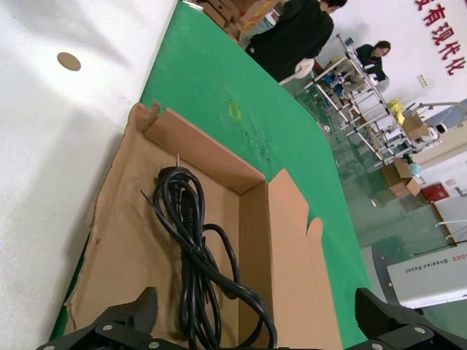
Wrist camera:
If the robot picked up the green cloth @ (203, 76), would it need to carry it left or right to reach the box @ (399, 180)?
A. left
B. right

B

Image-space vertical direction needed to move the box @ (399, 180) onto the green cloth @ (203, 76): up or down?
A. up
B. down

A

Would the gripper, opening to 28 centimetres, be wide enough for the box @ (399, 180)?
A. Yes
B. No

B

The green cloth @ (203, 76) stays put while the box @ (399, 180) is moved to it. Is that move closer to the camera or farther from the camera?
A. farther
B. closer

B

